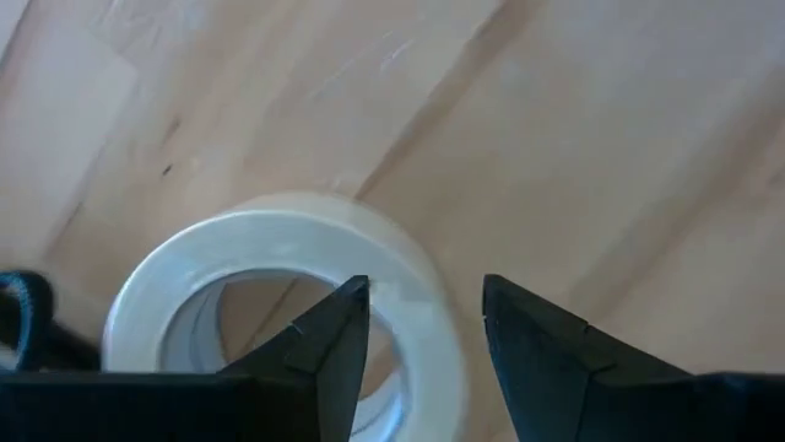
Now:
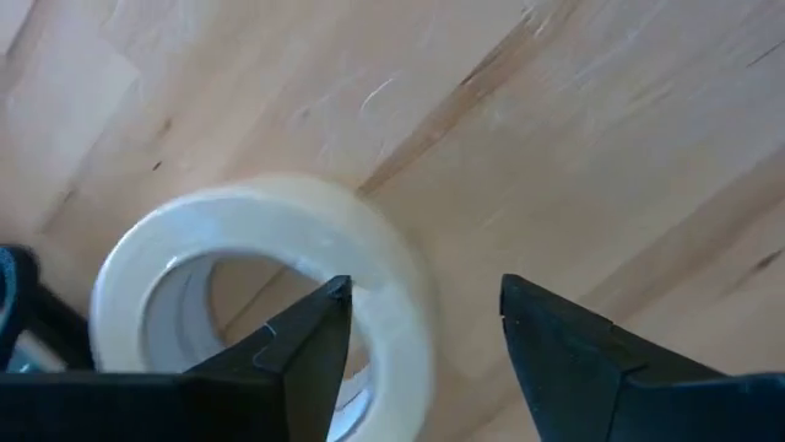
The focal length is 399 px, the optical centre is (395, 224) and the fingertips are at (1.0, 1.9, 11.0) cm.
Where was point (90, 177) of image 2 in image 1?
[95, 189]
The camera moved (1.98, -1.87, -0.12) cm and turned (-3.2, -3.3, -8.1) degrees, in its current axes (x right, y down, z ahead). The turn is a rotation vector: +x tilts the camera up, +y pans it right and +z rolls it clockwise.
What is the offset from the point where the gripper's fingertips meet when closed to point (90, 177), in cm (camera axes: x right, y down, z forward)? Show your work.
Match in image 1: (95, 189)
Lens distortion: small
With the camera's turn undone = (95, 189) rotated by (3.2, 3.3, 8.1) degrees = (136, 129)
Parallax in y = 129 − 177 = -48 px
Pixels from centre = 129 − 224 = -95 px
Depth = (focal length × move down − pixels from centre × move ahead) / parallax = (399 × (-1.87) − (-95) × (-0.12)) / (-48) = (-746.13 − 11.4) / (-48) = -757.53 / (-48) = 15.8 cm
Right of the camera ≈ -12.3 cm
Down from the camera ≈ -1.9 cm
From the fingertips = (right, down, depth) − fingertips = (-12.3, -1.9, 15.8) − (1.0, 1.9, 11.0) = (-13.3, -3.8, 4.8) cm
Between the fingers? no
